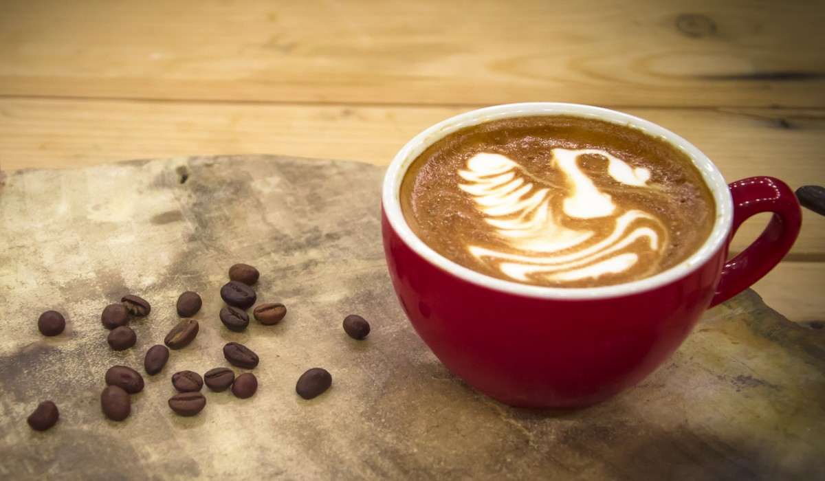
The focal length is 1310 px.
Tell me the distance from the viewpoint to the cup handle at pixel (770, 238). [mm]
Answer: 387
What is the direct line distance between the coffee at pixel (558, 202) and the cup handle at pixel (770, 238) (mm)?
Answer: 63
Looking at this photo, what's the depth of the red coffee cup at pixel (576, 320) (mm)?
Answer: 346
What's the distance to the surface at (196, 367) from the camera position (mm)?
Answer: 402
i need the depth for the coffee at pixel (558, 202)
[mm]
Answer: 388
